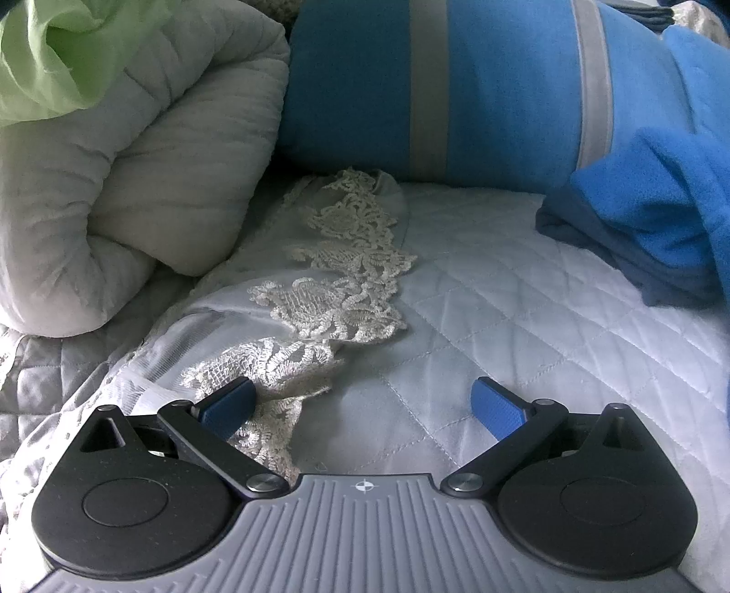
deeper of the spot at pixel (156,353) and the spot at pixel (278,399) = The spot at pixel (156,353).
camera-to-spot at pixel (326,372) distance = 15.5 centimeters.
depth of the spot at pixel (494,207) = 32.7 centimeters.
